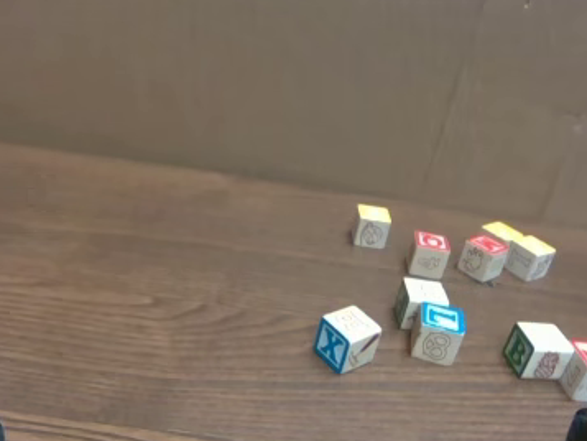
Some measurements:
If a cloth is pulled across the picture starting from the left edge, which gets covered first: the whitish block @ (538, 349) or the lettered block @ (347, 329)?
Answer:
the lettered block
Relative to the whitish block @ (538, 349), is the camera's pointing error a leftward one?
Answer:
yes
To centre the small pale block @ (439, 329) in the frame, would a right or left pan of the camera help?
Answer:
right
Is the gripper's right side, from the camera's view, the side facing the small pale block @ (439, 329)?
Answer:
yes
